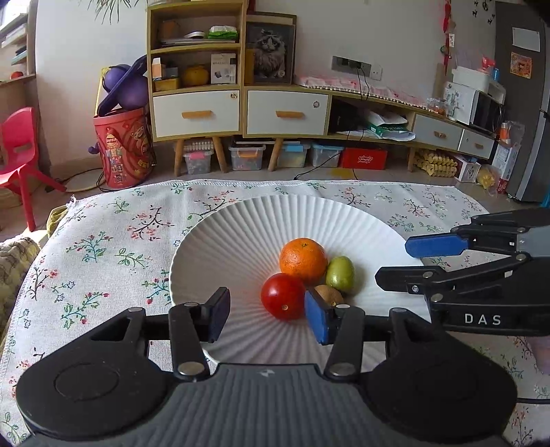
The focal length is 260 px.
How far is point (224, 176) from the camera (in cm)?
114.3
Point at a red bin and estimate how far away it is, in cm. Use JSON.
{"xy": [123, 132], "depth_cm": 90.8}
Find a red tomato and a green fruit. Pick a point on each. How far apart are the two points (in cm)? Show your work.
Red tomato: at (283, 292), depth: about 18.0 cm
Green fruit: at (340, 272), depth: about 20.3 cm
Offset in the image plane: about 5.0 cm
Depth offset = 20.3 - 18.0 = 2.3 cm
Total distance = sqrt(offset in the image plane^2 + depth offset^2) = sqrt(5.0^2 + 2.3^2) = 5.5 cm
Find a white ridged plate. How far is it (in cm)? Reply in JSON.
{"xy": [232, 250], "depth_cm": 22.9}
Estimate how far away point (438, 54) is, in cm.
111.0
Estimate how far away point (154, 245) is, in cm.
25.6
